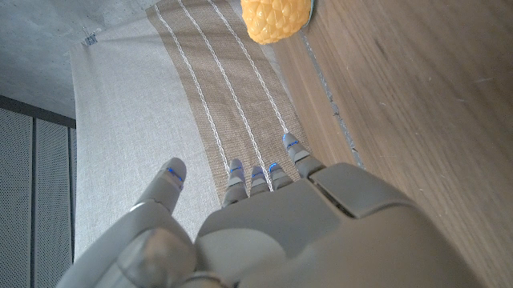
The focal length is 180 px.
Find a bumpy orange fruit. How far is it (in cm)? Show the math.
Pixel: (275, 18)
Opposite edges: (245, 22), (306, 22)
Size in the image = 306 - 245 = 61 px
Real size: about 8.7 cm
Distance = focal length * real size / size in the image = 180 * 8.7 / 61 = 25.7 cm
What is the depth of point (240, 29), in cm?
68.0
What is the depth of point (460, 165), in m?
0.123
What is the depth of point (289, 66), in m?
0.474
